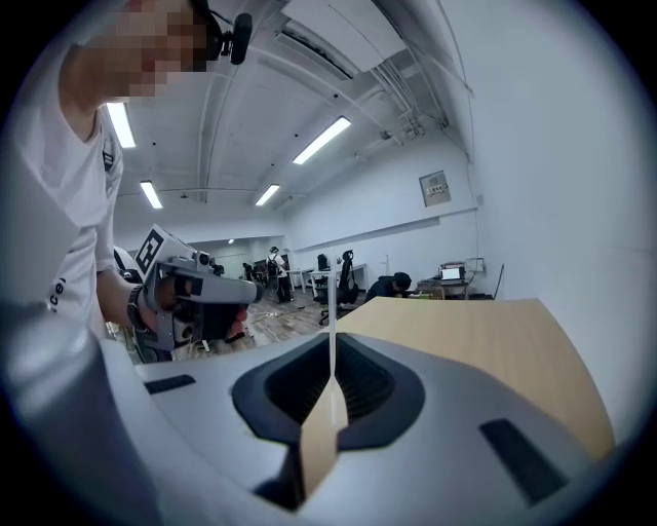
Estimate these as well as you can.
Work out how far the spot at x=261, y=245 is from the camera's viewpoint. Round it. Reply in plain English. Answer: Looking through the camera, the spot at x=261, y=245 is about 594 centimeters away.
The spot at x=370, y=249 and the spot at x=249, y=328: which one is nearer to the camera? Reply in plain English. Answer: Between the spot at x=370, y=249 and the spot at x=249, y=328, the one closer to the camera is the spot at x=249, y=328.
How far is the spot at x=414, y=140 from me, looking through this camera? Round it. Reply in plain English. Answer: From the lens, the spot at x=414, y=140 is about 222 centimeters away.
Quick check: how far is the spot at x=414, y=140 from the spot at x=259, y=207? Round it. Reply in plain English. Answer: Measured point to point, the spot at x=414, y=140 and the spot at x=259, y=207 are 494 centimeters apart.
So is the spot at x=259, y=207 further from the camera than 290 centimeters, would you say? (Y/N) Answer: Y
